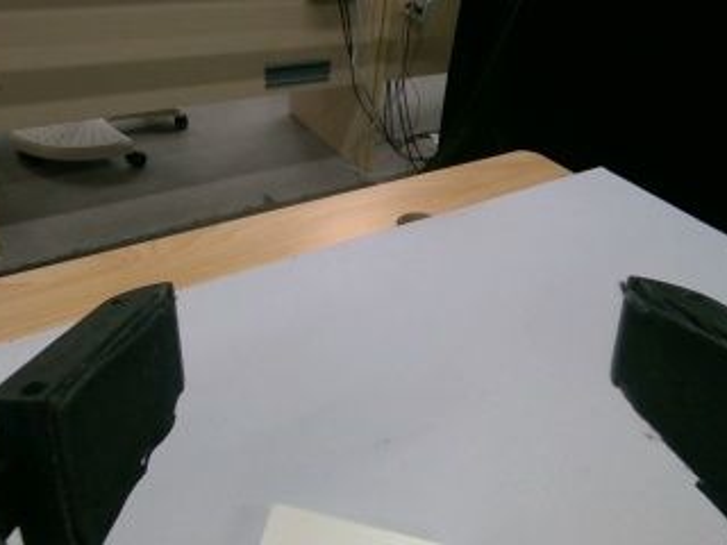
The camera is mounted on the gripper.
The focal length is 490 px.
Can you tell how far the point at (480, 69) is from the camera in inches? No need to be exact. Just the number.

54

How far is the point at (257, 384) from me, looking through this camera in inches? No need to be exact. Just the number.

12

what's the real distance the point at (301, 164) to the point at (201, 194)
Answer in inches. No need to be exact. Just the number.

16

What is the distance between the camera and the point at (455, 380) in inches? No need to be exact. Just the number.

13

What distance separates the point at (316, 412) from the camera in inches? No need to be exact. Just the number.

11

